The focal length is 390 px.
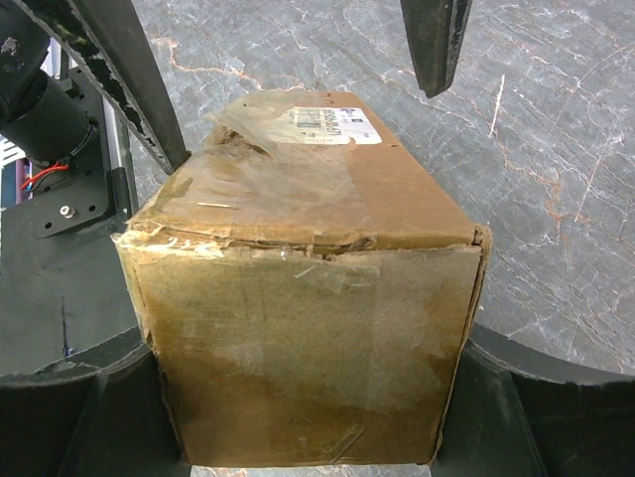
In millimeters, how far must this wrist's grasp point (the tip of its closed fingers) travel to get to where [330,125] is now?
69

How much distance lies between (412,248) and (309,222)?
0.068ft

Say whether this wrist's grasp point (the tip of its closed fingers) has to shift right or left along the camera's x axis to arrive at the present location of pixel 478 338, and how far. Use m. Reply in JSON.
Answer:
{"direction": "right", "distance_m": 0.039}

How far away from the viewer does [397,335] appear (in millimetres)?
82

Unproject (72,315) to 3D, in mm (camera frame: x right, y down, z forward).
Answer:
(-186, 58, 295)

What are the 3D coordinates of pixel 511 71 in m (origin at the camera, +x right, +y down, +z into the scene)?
(0.167, -0.144, 0.328)

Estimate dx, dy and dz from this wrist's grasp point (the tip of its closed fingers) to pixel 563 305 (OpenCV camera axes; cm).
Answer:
(16.0, 2.1, 9.7)

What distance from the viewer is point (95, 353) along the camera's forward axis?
0.081 metres

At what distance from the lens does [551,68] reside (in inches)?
12.71

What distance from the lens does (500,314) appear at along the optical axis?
250 millimetres

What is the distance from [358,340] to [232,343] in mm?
27

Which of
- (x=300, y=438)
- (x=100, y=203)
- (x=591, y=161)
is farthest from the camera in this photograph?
(x=100, y=203)

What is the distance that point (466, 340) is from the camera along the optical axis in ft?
0.275

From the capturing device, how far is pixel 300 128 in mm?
154

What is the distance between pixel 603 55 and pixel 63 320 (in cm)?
48.4

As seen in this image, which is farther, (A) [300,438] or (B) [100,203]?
(B) [100,203]

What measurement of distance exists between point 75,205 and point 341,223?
330 millimetres

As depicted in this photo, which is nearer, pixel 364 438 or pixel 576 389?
pixel 576 389

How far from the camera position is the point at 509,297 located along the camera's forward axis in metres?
0.253

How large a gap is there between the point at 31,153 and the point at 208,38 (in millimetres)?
207

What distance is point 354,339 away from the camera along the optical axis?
8.2cm

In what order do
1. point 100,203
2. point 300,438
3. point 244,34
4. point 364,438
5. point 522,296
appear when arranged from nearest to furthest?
point 364,438, point 300,438, point 522,296, point 100,203, point 244,34

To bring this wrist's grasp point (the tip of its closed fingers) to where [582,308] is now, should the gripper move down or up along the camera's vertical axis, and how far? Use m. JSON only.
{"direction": "down", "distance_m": 0.023}

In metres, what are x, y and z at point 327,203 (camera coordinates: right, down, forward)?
(0.003, -0.008, 0.087)

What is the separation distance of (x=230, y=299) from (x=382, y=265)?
0.101ft

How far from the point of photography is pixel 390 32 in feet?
1.212

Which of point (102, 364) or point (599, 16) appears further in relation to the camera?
point (599, 16)
